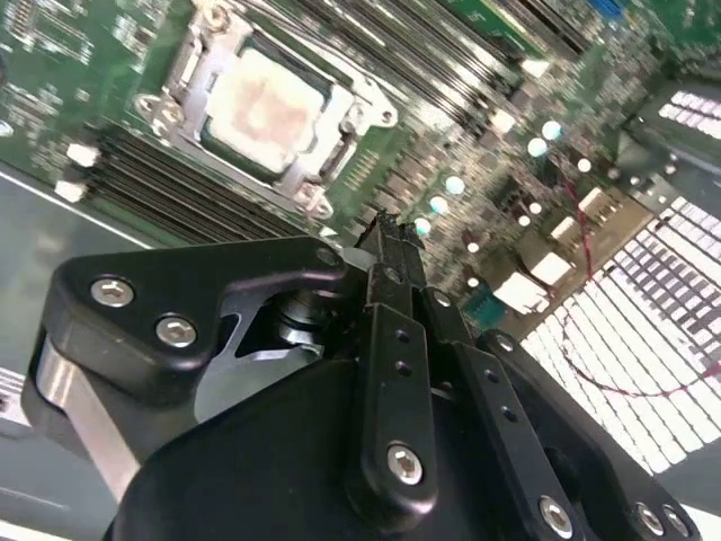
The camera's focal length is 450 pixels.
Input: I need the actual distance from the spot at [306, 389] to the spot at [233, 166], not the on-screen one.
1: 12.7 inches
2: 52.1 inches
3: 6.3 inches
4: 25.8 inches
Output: 3
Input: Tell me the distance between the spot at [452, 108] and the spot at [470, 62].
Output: 0.8 inches
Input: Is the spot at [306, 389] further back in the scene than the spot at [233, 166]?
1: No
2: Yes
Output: 1
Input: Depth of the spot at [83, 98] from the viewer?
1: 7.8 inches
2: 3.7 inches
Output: 1
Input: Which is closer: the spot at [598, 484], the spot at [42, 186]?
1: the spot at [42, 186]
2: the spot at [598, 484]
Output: 2
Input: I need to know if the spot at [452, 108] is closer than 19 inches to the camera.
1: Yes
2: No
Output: 1
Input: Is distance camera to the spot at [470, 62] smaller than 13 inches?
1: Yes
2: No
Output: 1
